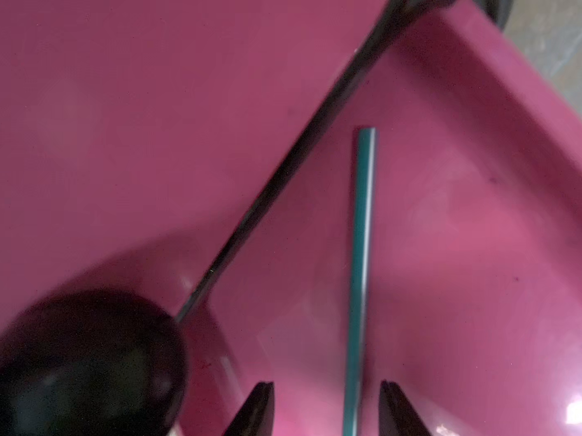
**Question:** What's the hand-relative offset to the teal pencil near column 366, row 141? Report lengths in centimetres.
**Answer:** 1.3 to the right, 7.3 up and 4.1 forward

